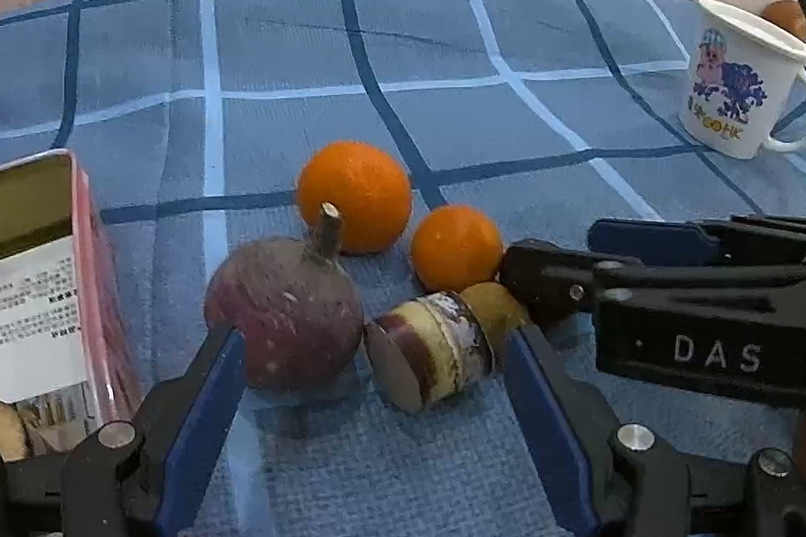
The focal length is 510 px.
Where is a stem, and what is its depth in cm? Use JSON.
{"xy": [329, 231], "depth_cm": 14.8}
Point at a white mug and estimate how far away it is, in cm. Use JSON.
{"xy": [741, 83], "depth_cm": 27.5}
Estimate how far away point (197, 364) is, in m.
0.097
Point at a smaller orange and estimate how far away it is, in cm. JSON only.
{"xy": [456, 247], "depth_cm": 18.4}
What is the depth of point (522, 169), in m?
0.269
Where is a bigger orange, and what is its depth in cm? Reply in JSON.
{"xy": [356, 195], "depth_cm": 19.3}
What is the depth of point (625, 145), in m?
0.300
